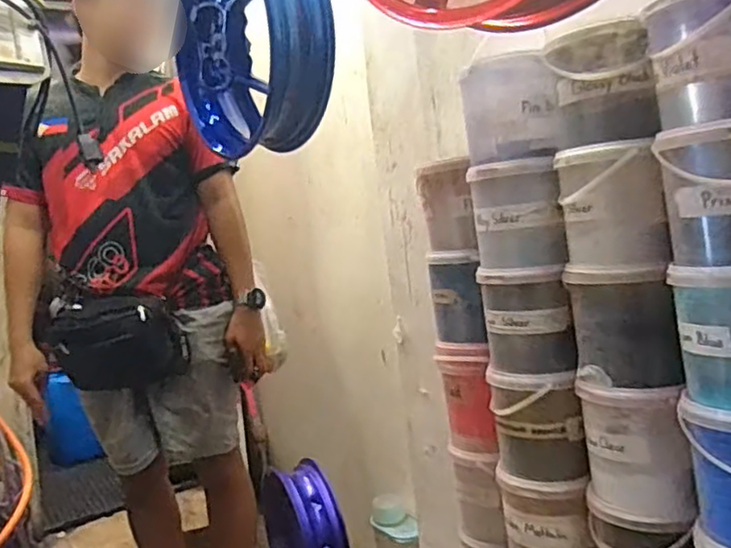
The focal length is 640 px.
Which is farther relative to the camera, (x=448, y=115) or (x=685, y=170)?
(x=448, y=115)

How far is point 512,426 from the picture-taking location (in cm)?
107.6

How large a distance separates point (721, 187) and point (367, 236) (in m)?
1.076

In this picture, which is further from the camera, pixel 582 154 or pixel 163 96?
pixel 163 96

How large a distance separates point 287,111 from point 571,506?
0.764 m

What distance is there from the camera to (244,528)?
1.415 metres

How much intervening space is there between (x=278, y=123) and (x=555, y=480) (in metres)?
0.720

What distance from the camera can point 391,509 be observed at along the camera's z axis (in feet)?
5.367

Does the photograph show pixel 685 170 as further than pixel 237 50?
No

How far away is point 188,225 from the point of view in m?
1.326

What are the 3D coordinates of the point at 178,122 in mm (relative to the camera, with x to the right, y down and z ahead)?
(-406, -328, 1328)

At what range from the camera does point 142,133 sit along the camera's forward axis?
50.27 inches

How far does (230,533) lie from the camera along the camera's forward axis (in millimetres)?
1438

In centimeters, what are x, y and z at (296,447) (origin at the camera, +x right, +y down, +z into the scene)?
(-24.4, 59.8, 222.8)

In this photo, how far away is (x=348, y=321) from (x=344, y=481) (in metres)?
0.596

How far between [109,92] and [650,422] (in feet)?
3.817

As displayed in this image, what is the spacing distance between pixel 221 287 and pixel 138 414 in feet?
0.997

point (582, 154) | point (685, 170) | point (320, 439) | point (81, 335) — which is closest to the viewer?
point (685, 170)

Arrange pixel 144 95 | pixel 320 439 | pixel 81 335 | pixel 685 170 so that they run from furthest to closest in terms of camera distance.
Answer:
pixel 320 439, pixel 144 95, pixel 81 335, pixel 685 170

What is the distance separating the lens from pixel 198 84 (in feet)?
3.728

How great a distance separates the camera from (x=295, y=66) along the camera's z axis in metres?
0.961

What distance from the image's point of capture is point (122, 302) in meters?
1.235

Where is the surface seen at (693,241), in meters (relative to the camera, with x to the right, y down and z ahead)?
(0.402, -0.043, 0.838)
